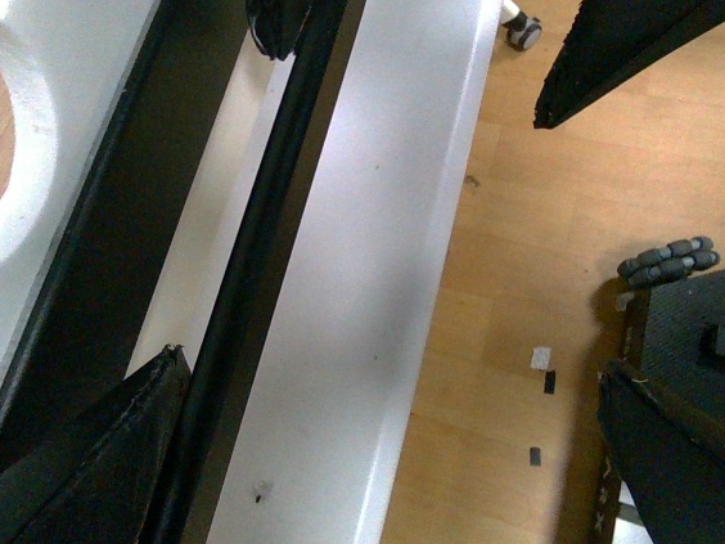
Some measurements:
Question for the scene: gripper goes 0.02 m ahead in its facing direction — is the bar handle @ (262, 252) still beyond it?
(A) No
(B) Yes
A
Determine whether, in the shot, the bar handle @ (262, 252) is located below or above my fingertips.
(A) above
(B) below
A
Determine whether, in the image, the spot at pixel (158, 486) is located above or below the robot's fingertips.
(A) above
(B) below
B
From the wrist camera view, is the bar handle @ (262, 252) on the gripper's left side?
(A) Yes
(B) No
A
